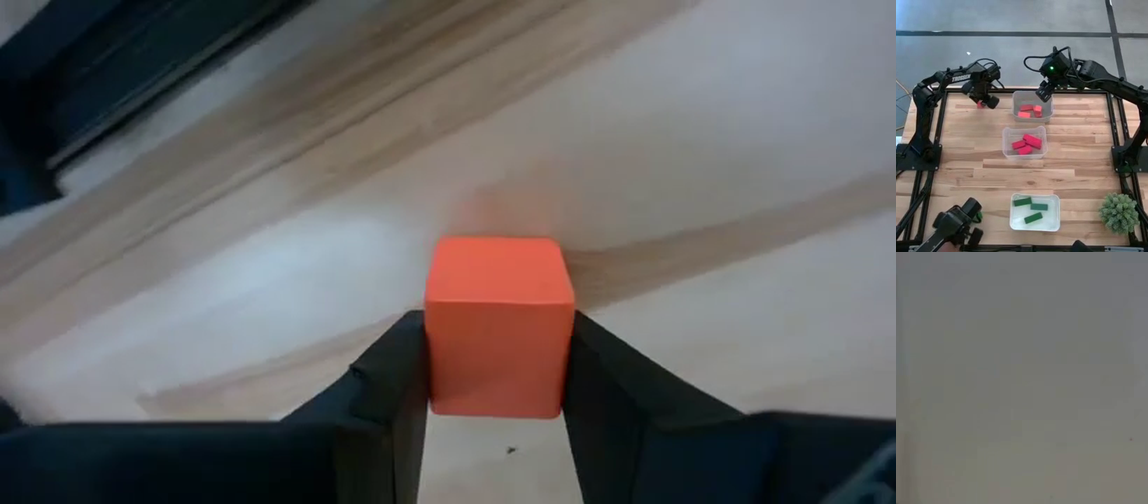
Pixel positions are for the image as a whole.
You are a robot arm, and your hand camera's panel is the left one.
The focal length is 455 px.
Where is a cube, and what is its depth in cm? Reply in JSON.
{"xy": [500, 325], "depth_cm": 8.9}
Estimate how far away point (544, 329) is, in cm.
8.9
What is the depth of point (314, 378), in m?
0.145
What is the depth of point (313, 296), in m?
0.131
